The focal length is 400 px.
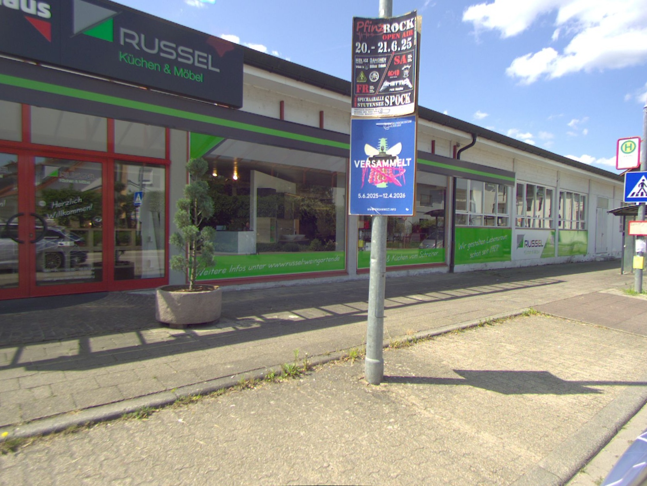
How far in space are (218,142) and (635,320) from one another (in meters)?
8.18

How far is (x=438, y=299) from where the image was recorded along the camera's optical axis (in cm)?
769

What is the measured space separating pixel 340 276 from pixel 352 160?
652cm

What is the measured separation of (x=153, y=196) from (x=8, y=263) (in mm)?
4465

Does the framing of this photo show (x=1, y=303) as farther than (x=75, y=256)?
No

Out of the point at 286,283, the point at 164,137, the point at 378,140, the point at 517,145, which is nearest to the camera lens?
the point at 378,140

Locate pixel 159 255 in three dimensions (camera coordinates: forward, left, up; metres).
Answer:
(7.86, 3.21, -0.23)

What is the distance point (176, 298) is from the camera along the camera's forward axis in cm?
509

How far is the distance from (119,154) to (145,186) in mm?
745

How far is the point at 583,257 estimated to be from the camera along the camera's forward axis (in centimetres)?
2099

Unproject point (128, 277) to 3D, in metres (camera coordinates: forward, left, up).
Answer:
(8.60, 4.15, -0.70)

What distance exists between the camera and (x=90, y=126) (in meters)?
6.53

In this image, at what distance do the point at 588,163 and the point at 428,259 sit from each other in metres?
12.3

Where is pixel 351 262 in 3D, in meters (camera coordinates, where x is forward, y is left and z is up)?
(10.35, -0.72, -0.48)

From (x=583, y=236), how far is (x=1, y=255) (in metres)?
24.3

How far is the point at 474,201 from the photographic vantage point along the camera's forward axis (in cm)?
1482

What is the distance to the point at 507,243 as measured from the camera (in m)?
15.7

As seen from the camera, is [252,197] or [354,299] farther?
[252,197]

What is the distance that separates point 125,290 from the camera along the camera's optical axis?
22.9 ft

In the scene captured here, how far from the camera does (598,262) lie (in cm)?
1982

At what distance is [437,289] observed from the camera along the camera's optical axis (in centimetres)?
900

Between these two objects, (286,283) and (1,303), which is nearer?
(1,303)

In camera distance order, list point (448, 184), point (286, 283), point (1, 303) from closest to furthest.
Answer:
point (1, 303), point (286, 283), point (448, 184)
